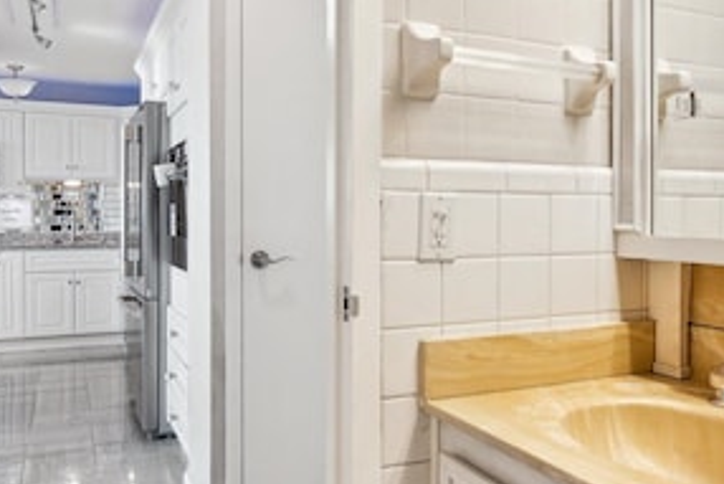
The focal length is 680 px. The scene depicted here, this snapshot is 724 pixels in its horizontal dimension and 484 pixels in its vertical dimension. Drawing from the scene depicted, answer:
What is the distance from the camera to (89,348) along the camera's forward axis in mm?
6717

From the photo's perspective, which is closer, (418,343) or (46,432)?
(418,343)

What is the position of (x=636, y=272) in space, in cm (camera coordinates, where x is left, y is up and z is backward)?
(-59, -6, -141)

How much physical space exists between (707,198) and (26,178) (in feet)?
23.4

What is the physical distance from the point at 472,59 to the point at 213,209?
5.31ft

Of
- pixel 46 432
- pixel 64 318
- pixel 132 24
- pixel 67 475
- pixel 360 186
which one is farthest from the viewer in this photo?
pixel 64 318

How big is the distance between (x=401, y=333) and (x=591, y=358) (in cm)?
40

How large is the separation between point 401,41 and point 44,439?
137 inches

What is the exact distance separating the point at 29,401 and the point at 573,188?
4367 mm

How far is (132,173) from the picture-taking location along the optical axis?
4.65m

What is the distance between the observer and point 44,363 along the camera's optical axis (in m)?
6.03

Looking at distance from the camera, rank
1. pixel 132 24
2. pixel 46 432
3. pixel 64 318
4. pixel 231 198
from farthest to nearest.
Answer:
pixel 64 318 → pixel 132 24 → pixel 46 432 → pixel 231 198

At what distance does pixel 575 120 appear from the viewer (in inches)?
53.2

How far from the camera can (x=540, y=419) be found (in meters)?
1.07

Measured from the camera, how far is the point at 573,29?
4.42 feet

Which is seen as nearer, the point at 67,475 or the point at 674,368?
the point at 674,368

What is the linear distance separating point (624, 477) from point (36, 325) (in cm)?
676

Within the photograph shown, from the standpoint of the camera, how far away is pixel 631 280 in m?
1.40

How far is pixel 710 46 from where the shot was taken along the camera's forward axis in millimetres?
1268

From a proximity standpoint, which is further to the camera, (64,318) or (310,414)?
(64,318)

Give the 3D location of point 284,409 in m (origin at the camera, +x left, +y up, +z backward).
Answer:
(0.28, -0.65, -2.71)

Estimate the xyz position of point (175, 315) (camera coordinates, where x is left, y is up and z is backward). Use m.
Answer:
(0.90, -0.36, -3.51)

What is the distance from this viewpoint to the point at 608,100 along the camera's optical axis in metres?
1.38
